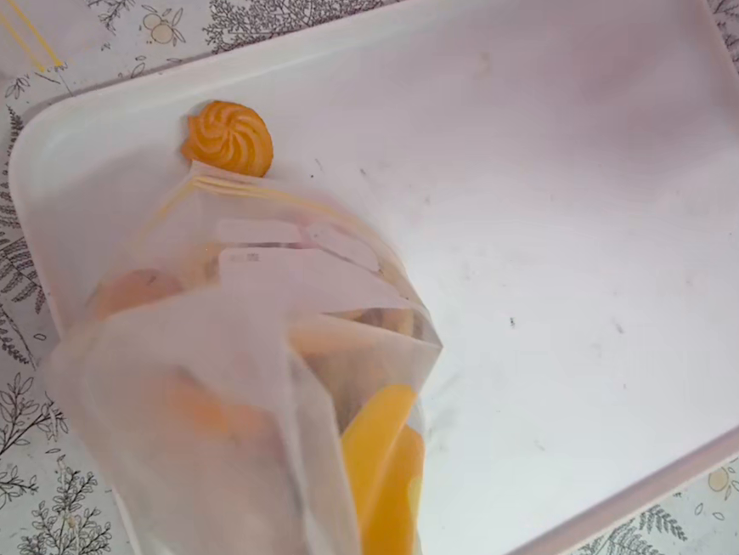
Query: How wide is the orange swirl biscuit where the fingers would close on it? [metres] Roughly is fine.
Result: Approx. 0.04 metres.
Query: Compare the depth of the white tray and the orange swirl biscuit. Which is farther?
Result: The white tray.
